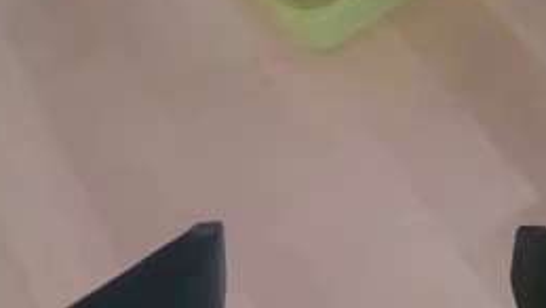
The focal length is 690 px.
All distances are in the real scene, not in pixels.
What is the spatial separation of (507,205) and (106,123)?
0.216 m

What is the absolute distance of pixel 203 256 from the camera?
9.2 cm

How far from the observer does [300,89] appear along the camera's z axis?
1.205 ft

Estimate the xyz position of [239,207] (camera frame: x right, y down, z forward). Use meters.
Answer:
(-0.016, 0.027, 0.346)

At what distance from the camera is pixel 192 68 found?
0.387 m

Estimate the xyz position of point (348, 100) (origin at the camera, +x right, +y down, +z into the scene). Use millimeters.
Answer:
(40, -28, 359)

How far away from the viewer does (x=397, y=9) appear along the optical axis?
37.6cm

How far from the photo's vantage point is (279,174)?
349mm

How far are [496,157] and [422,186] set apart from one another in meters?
0.039

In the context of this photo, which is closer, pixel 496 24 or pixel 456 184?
pixel 456 184

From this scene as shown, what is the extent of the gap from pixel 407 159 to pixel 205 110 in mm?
112

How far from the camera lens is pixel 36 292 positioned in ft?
1.141

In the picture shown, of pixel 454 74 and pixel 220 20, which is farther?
pixel 220 20

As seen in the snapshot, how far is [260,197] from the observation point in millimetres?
346

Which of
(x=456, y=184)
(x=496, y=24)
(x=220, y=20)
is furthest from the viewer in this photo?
(x=220, y=20)

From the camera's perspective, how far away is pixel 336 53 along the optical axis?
37.3cm

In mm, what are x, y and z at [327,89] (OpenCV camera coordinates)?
(30, -34, 364)

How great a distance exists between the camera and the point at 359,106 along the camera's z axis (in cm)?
35.6

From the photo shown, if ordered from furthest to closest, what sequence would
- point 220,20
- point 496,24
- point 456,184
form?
point 220,20 → point 496,24 → point 456,184

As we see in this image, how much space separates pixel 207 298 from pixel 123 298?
16mm

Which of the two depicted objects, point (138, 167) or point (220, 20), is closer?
point (138, 167)

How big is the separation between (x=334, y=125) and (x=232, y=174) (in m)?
0.058

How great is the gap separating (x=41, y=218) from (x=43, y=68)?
0.095 metres
